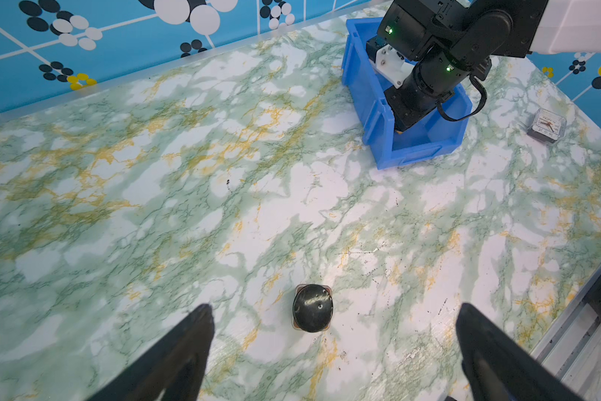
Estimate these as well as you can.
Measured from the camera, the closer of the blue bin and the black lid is the black lid.
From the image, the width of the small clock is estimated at six centimetres.
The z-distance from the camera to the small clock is fifty-four centimetres.
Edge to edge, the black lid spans four centimetres.
